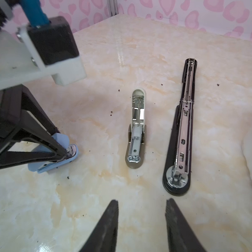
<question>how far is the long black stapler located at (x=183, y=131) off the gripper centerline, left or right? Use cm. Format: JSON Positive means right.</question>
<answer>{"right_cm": 6.5}</answer>
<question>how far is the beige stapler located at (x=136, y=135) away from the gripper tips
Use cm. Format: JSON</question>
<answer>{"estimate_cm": 13.1}</answer>
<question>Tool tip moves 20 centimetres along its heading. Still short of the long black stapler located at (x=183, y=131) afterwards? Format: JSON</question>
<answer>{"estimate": false}</answer>
